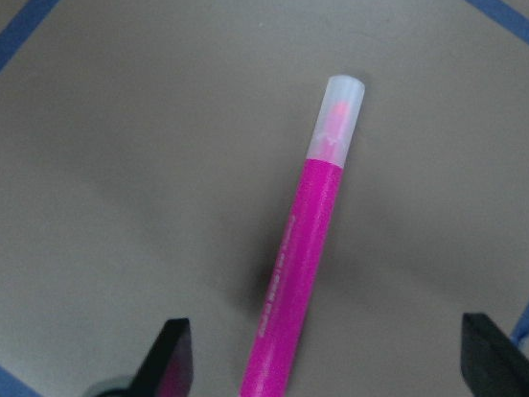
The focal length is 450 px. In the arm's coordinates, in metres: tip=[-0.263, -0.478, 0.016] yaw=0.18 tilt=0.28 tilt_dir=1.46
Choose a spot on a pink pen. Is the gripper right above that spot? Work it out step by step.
Pink pen: at (265, 377)
Where the gripper would land: (317, 319)
Offset right in the image: about -0.021 m
Offset up in the image: about -0.019 m
Image right, in the arm's axes = (cos(yaw), sin(yaw)) = (cos(0.18), sin(0.18)) = (0.984, 0.179)
Image up, in the arm's axes = (-sin(yaw), cos(yaw)) = (-0.179, 0.984)
Move = offset right * image right + offset up * image up = -0.021 * (0.984, 0.179) + (-0.019) * (-0.179, 0.984) = (-0.017, -0.022) m
Target = tip + move = (-0.263, -0.478) + (-0.017, -0.022) = (-0.280, -0.500) m
Distance to move = sqrt((-0.017)^2 + (-0.022)^2) = 0.028 m
Lined up (within 0.02 m)? 0.028 >= 0.02, so no
